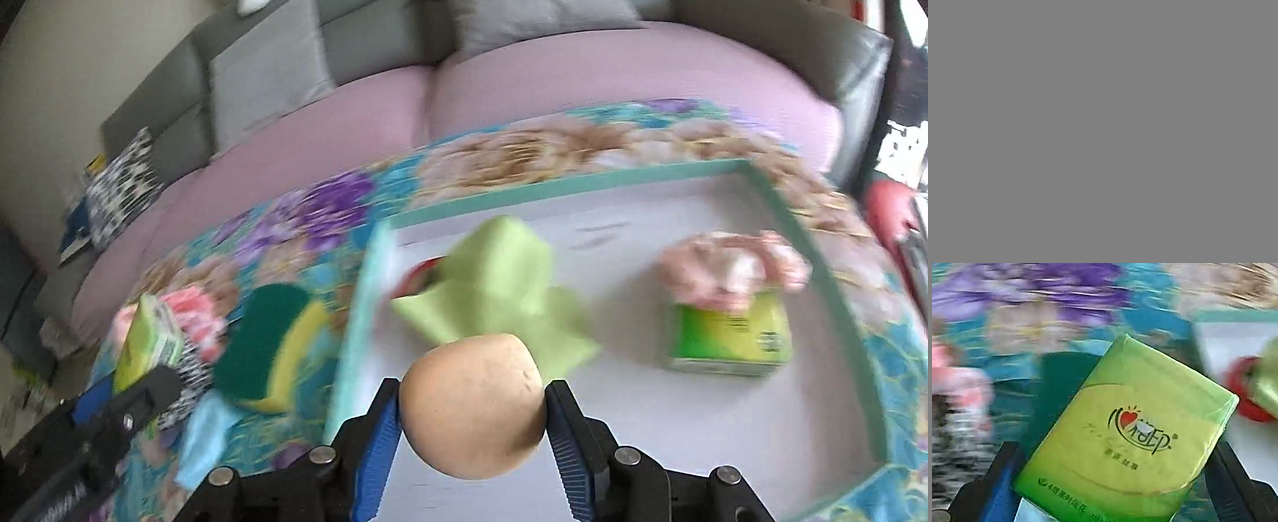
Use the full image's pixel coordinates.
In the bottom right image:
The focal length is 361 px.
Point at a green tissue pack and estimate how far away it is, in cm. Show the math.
Pixel: (1127, 446)
Endpoints: (1065, 408), (1191, 485)
Size in the image = √((1191 - 1065)² + (485 - 408)²) = 148 px
True size ≈ 4.4 cm
Depth = focal length × true size / size in the image = 361 × 4.4 / 148 = 10.7 cm
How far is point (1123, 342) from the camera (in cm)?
11.7
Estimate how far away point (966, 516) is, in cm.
7.7
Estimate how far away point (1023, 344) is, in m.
0.286
